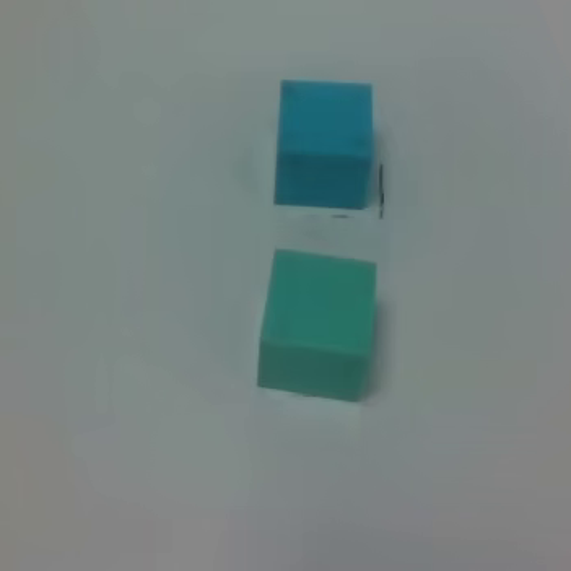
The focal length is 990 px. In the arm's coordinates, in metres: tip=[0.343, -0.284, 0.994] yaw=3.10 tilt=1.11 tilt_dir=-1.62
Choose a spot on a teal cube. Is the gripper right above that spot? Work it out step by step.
Teal cube: pixel (319, 311)
Where the gripper would land: below the image
Gap right in the image ≈ 0.040 m
Gap up in the image ≈ 0.148 m
Image right, in the arm's axes = (cos(yaw), sin(yaw)) = (cos(3.10), sin(3.10)) = (-0.999, 0.042)
Image up, in the arm's axes = (-sin(yaw), cos(yaw)) = (-0.042, -0.999)
Move = gap right * image right + gap up * image up = 0.040 * (-0.999, 0.042) + 0.148 * (-0.042, -0.999) = (-0.046, -0.146) m
Goal = tip + move = (0.343, -0.284) + (-0.046, -0.146) = (0.297, -0.430) m
Length of the move = sqrt((-0.046)^2 + (-0.146)^2) = 0.153 m
Lined up (within 0.02 m)? 0.153 >= 0.02, so no
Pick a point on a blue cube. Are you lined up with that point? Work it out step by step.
Blue cube: pixel (324, 160)
Where the gripper would land: below the image
Gap right in the image ≈ 0.049 m
Gap up in the image ≈ 0.223 m
Image right, in the arm's axes = (cos(yaw), sin(yaw)) = (cos(3.10), sin(3.10)) = (-0.999, 0.042)
Image up, in the arm's axes = (-sin(yaw), cos(yaw)) = (-0.042, -0.999)
Move = gap right * image right + gap up * image up = 0.049 * (-0.999, 0.042) + 0.223 * (-0.042, -0.999) = (-0.058, -0.221) m
Goal = tip + move = (0.343, -0.284) + (-0.058, -0.221) = (0.285, -0.505) m
Length of the move = sqrt((-0.058)^2 + (-0.221)^2) = 0.228 m
Lined up (within 0.02 m)? 0.228 >= 0.02, so no
